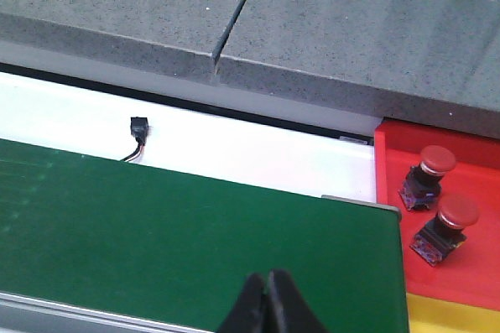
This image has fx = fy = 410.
- Need the left-right offset of the red button at (458, 213) wrt the fingertips. Measure in mm. No need to be exact. Just the number. Positive means right.
= +176
- How far is the yellow tray at (440, 323) from where the picture was taken (mm)? No need to be exact. Just the number.
= 391
- How far must I push the gripper forward so the fingertips line up with the red tray at (490, 273) (mm)? No need to be exact. Just the number.
= 283
- Give the lateral move that would center the gripper on the red tray at (490, 273). Measure in mm. No need to be exact. Just the number. Use signs: + is right.
= +231
